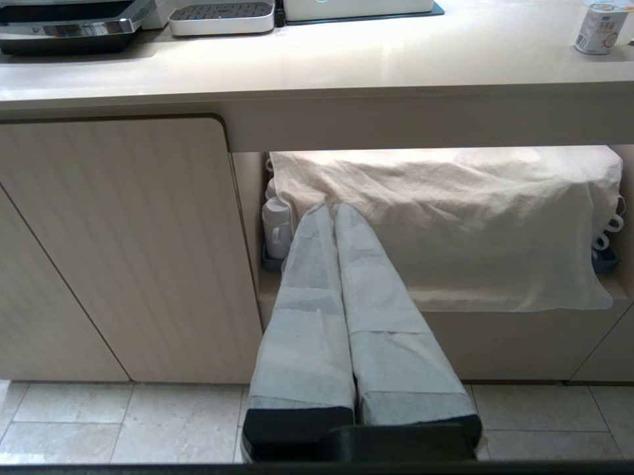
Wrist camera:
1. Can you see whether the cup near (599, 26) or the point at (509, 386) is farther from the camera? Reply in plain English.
The farther one is the point at (509, 386).
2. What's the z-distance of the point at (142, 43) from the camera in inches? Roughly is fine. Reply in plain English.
It's 30 in away.
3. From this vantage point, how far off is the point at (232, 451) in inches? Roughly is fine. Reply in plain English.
43 in or so.
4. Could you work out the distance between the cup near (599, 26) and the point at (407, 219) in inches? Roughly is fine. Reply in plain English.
About 18 in, straight-line.
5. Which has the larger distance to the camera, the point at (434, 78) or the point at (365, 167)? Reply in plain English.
The point at (365, 167) is further.
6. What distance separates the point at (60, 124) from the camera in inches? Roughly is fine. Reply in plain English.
Roughly 25 in.
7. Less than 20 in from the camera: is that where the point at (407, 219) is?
No
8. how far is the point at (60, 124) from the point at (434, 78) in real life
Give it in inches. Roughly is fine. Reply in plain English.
Just about 22 in.
